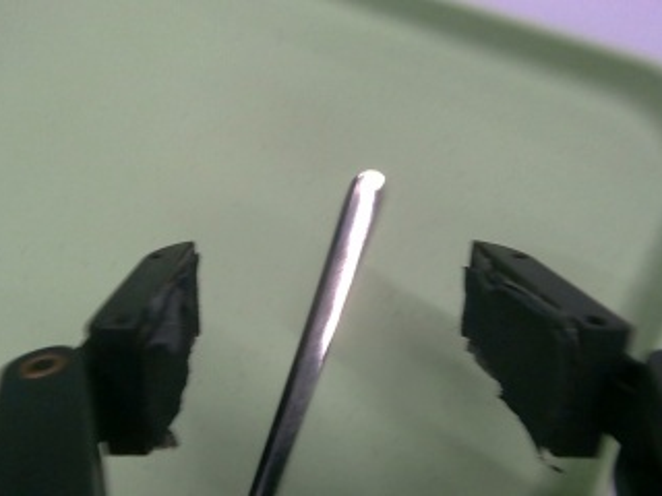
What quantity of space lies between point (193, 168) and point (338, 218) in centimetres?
5.6

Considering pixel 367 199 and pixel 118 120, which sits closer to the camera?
pixel 367 199

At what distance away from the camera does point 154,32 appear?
0.597 feet

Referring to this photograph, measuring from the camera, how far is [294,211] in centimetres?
14.8

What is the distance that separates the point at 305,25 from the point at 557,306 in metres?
0.145

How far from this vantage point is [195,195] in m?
0.154

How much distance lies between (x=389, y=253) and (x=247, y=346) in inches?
2.04

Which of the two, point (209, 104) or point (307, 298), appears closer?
point (307, 298)

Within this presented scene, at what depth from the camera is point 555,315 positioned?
74mm

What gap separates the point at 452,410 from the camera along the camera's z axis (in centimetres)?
12.3

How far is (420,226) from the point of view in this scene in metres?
0.142

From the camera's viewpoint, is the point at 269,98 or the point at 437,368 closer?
the point at 437,368

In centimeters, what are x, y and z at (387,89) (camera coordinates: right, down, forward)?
(2.0, -5.6, 16.0)

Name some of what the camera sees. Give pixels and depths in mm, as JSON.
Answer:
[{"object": "spoon handle", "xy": [325, 319], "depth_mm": 135}, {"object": "tray", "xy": [112, 135], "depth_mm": 167}]

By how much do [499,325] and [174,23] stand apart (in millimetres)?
174

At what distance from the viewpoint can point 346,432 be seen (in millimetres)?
123

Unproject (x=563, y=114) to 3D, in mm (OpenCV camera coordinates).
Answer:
(74, -43, 149)

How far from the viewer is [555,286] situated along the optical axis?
81 mm
